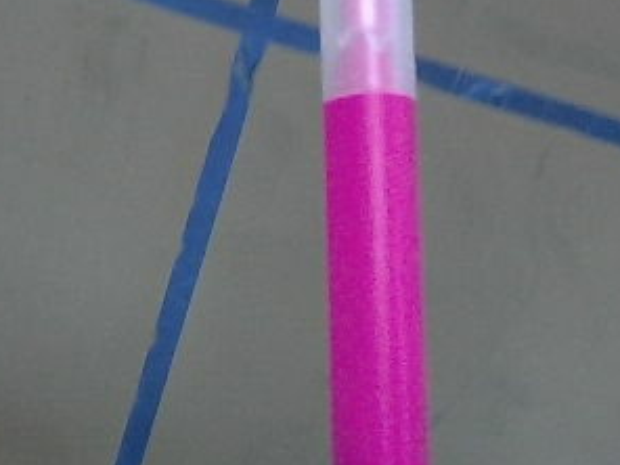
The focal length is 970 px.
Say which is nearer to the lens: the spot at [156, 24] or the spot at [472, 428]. The spot at [156, 24].
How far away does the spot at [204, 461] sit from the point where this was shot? 39.3cm.
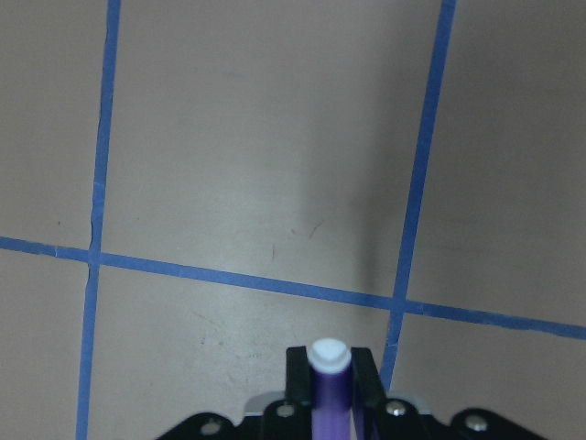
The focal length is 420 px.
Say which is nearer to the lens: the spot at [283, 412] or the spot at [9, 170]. The spot at [283, 412].
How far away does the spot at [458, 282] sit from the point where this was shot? 32.2cm.
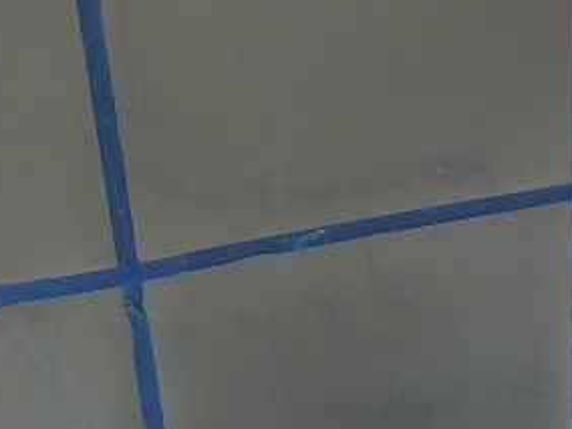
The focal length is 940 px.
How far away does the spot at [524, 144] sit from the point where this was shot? 47.7cm.
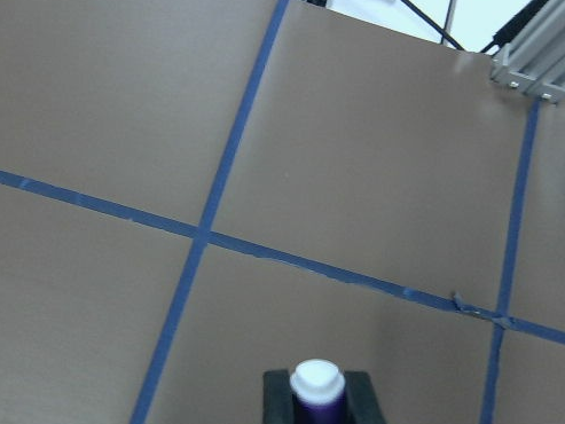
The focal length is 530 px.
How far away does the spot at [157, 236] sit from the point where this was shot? 40.4cm.
